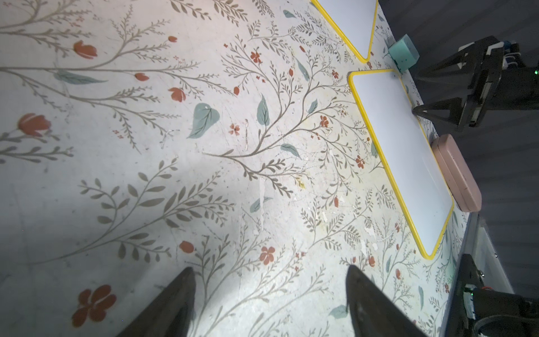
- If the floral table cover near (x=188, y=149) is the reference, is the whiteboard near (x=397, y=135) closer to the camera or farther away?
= farther
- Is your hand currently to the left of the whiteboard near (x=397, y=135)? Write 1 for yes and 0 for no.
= 1
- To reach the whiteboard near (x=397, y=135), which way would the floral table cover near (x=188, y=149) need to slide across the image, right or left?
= right
